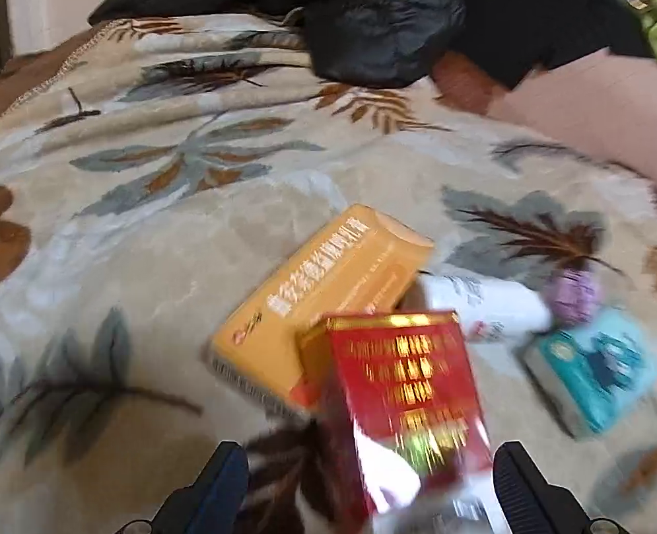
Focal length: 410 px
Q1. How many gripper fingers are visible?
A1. Two gripper fingers are visible.

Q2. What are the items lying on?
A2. A beige leaf-patterned blanket

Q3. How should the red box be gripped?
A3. Gently by its sides, without crushing it

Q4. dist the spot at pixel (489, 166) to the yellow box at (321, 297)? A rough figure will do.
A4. 24 centimetres

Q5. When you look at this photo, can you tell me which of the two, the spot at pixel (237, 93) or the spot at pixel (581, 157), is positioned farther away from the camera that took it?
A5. the spot at pixel (581, 157)

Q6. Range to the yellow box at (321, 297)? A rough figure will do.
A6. 16 centimetres

